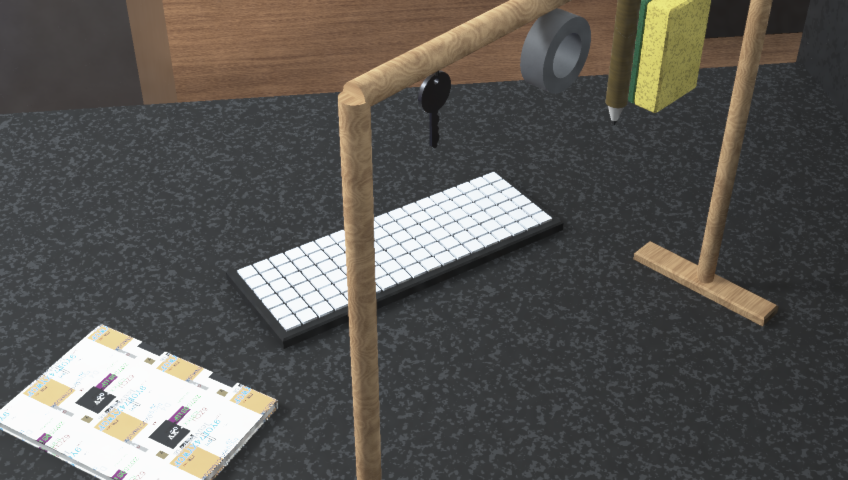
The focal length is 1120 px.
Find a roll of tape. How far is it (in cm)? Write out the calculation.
Pixel: (546, 45)
Endpoints: (540, 87), (570, 13)
Span in the image = sqrt((570 - 540)^2 + (87 - 13)^2) = 80 px
Physical span ≈ 5.2 cm
Depth = focal length * physical span / span in the image = 1120 * 5.2 / 80 = 72.8 cm
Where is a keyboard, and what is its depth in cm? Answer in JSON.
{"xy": [405, 255], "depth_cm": 121.7}
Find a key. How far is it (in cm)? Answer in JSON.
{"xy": [433, 100], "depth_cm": 69.9}
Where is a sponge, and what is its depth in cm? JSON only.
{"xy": [667, 51], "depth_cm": 90.4}
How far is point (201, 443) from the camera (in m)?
1.011
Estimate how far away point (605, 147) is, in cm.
141.8
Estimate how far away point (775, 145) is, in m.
1.423
